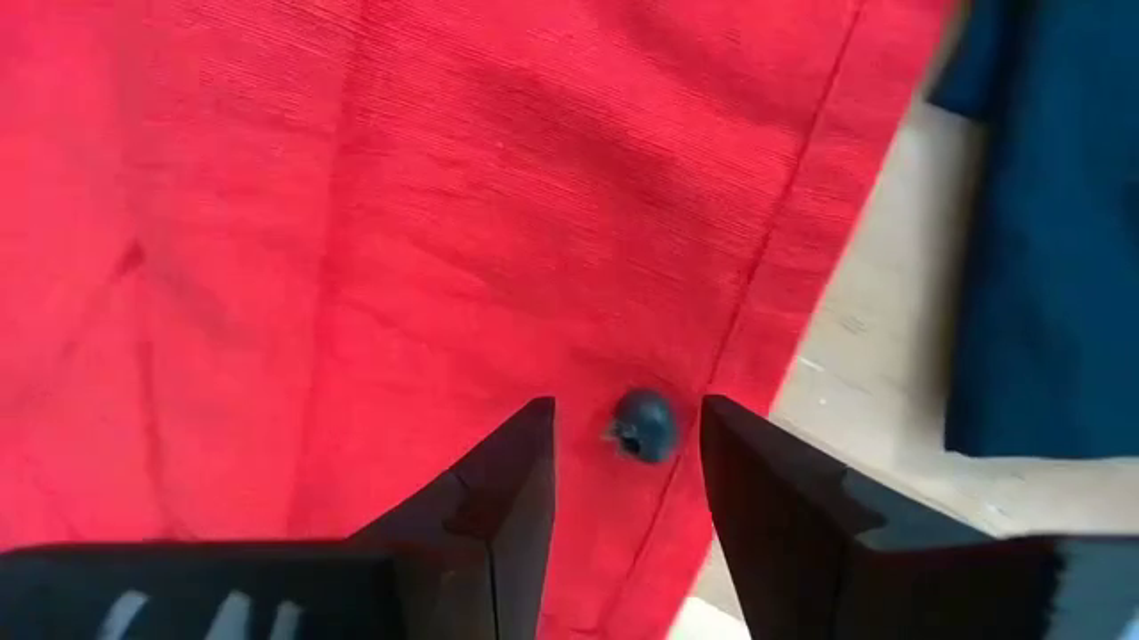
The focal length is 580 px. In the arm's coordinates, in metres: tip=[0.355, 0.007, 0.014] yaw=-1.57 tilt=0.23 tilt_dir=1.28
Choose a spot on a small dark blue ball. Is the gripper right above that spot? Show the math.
Small dark blue ball: pixel (643, 424)
Where the gripper would land: (645, 390)
Error right in the image ≈ 0.000 m
Error up in the image ≈ -0.007 m
Image right, in the arm's axes = (cos(yaw), sin(yaw)) = (cos(-1.57), sin(-1.57)) = (0.001, -1.000)
Image up, in the arm's axes = (-sin(yaw), cos(yaw)) = (1.000, 0.001)
Move = error right × image right + error up × image up = 0.000 × (0.001, -1.000) + (-0.007) × (1.000, 0.001) = (-0.007, 0.000) m
Goal = tip + move = (0.355, 0.007) + (-0.007, 0.000) = (0.348, 0.007) m
Length of the move = √((-0.007)² + 0.000²) = 0.007 m
Lined up (within 0.02 m)? 0.007 < 0.02, so yes
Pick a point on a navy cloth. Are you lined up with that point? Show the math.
Navy cloth: pixel (1043, 232)
Where the gripper would land: (645, 390)
Error right in the image ≈ 0.070 m
Error up in the image ≈ 0.035 m
Image right, in the arm's axes = (cos(yaw), sin(yaw)) = (cos(-1.57), sin(-1.57)) = (0.001, -1.000)
Image up, in the arm's axes = (-sin(yaw), cos(yaw)) = (1.000, 0.001)
Move = error right × image right + error up × image up = 0.070 × (0.001, -1.000) + 0.035 × (1.000, 0.001) = (0.035, -0.070) m
Goal = tip + move = (0.355, 0.007) + (0.035, -0.070) = (0.390, -0.063) m
Length of the move = √(0.035² + (-0.070)²) = 0.078 m
Lined up (within 0.02 m)? 0.078 ≥ 0.02, so no
